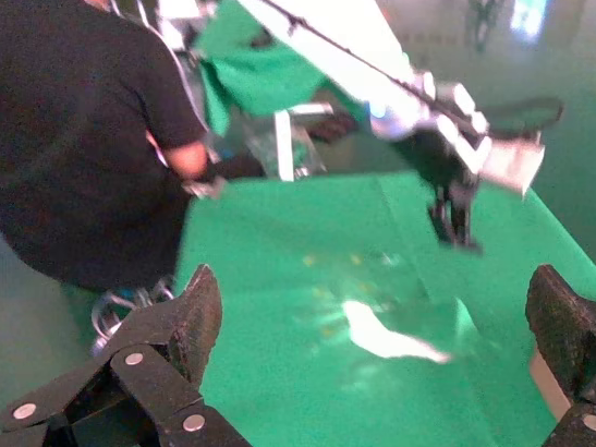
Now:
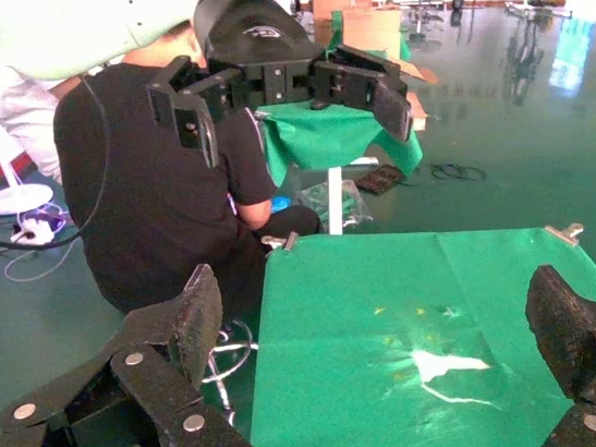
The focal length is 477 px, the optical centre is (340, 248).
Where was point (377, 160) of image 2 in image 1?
[331, 108]
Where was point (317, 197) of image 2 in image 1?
[267, 147]
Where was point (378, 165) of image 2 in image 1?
[333, 113]
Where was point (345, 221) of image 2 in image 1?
[297, 171]
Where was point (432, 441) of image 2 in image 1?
[363, 400]
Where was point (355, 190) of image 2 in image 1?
[307, 138]
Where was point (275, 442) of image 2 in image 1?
hidden
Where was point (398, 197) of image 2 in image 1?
[352, 146]
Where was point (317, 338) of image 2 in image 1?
[240, 293]
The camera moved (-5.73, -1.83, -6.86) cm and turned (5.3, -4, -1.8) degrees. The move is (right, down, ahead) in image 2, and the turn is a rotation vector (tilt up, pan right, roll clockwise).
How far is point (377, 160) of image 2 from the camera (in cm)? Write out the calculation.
Same point in image 1: (331, 108)
Lens distortion: small
With the camera's turn undone = (331, 108) rotated by (-5.3, 4, 1.8) degrees = (368, 155)
Parallax in x = 368 - 377 = -9 px, too small to triangulate
Depth by eye ~ 247.8 cm
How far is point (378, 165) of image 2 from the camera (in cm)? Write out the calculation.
Same point in image 1: (333, 113)
Lens distortion: small
With the camera's turn undone = (333, 113) rotated by (-5.3, 4, 1.8) degrees = (370, 160)
Parallax in x = 370 - 378 = -8 px, too small to triangulate
Depth by eye ~ 245.9 cm
